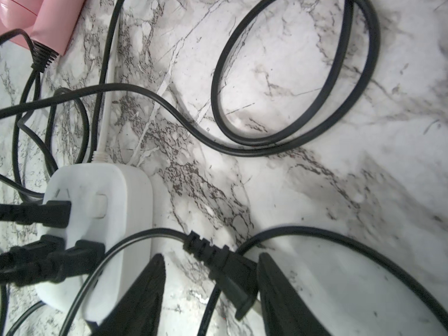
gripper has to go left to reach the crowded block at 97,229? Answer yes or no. yes
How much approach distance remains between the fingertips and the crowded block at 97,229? ~0.035 metres
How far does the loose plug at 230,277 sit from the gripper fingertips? ~0.009 metres
